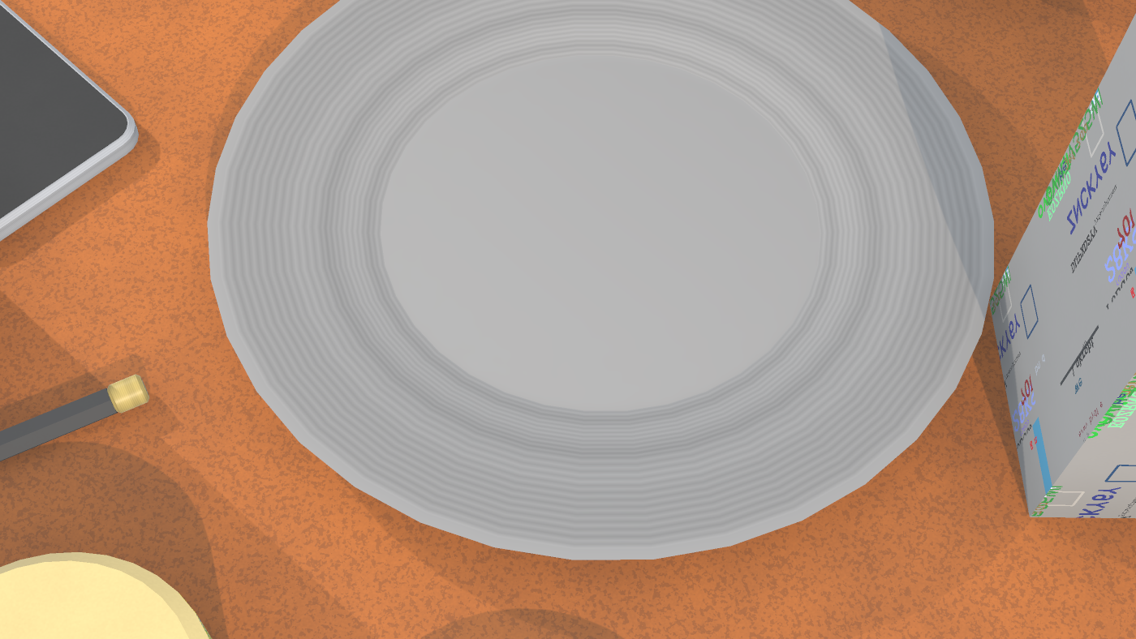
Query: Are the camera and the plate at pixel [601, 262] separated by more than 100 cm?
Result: No
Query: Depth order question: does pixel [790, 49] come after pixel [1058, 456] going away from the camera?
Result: Yes
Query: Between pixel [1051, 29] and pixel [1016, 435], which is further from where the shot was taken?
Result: It's pixel [1051, 29].
